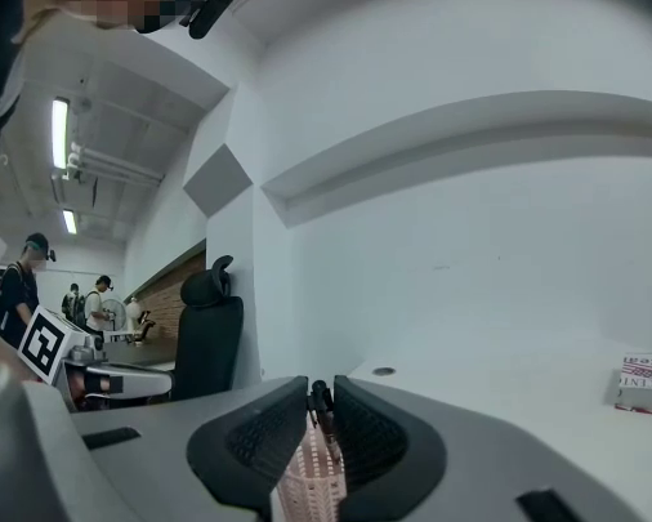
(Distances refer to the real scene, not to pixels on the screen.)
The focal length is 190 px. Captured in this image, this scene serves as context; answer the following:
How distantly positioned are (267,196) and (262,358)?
66.6cm

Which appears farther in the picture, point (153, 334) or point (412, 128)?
point (153, 334)

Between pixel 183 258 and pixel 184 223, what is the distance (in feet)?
0.91

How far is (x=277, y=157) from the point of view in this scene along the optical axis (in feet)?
2.48

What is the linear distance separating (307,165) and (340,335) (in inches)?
25.52

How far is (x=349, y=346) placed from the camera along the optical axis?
655 mm

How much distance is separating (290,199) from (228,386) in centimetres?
79.6

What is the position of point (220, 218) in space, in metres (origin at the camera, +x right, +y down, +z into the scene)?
(-0.509, -0.215, 0.881)

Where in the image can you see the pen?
[317, 404]

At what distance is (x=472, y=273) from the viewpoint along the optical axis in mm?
496

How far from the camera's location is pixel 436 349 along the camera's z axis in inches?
20.10

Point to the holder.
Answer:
(309,487)

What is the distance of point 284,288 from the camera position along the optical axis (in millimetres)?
795

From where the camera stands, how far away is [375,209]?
0.68 meters

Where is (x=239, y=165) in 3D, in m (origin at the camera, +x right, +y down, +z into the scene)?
(-0.355, -0.400, 0.735)

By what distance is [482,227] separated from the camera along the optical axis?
0.50 metres

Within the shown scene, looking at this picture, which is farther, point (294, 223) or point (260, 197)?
point (294, 223)

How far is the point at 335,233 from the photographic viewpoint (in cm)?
75.4

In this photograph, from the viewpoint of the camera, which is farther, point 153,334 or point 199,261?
point 153,334
